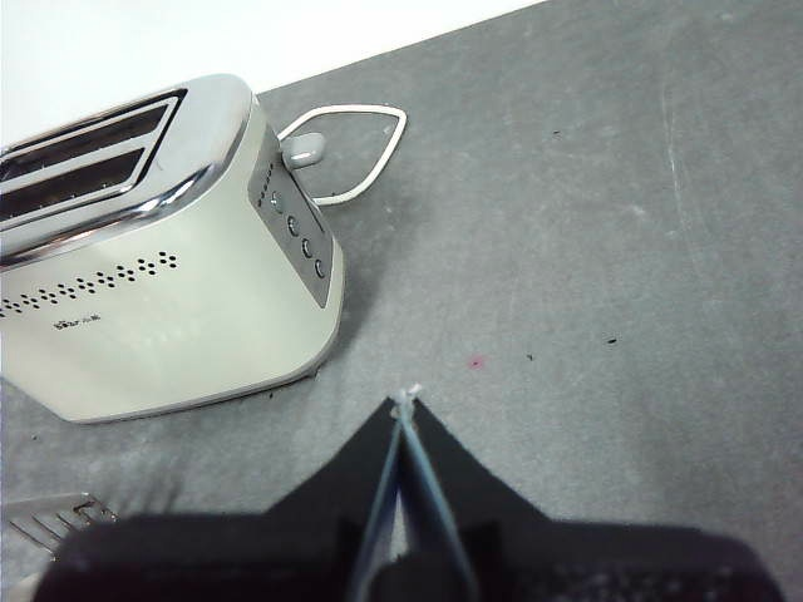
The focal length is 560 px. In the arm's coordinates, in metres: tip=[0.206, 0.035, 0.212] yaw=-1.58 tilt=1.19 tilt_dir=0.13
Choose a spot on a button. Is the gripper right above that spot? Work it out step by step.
Button: at (277, 201)
Where the gripper would land: below the picture
Error right in the picture ≈ -0.111 m
Error up in the picture ≈ 0.223 m
Picture right, in the arm's axes = (cos(yaw), sin(yaw)) = (cos(-1.58), sin(-1.58)) = (-0.009, -1.000)
Picture up, in the arm's axes = (-sin(yaw), cos(yaw)) = (1.000, -0.009)
Move = error right * picture right + error up * picture up = -0.111 * (-0.009, -1.000) + 0.223 * (1.000, -0.009) = (0.224, 0.109) m
New position = tip + move = (0.206, 0.035) + (0.224, 0.109) = (0.430, 0.144) m
Length of the move = sqrt(0.224^2 + 0.109^2) = 0.249 m
Lined up (within 0.02 m)? 0.249 >= 0.02, so no
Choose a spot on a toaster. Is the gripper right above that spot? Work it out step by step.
Toaster: at (171, 276)
Where the gripper would land: below the picture
Error right in the picture ≈ -0.162 m
Error up in the picture ≈ 0.161 m
Picture right, in the arm's axes = (cos(yaw), sin(yaw)) = (cos(-1.58), sin(-1.58)) = (-0.009, -1.000)
Picture up, in the arm's axes = (-sin(yaw), cos(yaw)) = (1.000, -0.009)
Move = error right * picture right + error up * picture up = -0.162 * (-0.009, -1.000) + 0.161 * (1.000, -0.009) = (0.162, 0.161) m
New position = tip + move = (0.206, 0.035) + (0.162, 0.161) = (0.368, 0.196) m
Length of the move = sqrt(0.162^2 + 0.161^2) = 0.228 m
Lined up (within 0.02 m)? 0.228 >= 0.02, so no
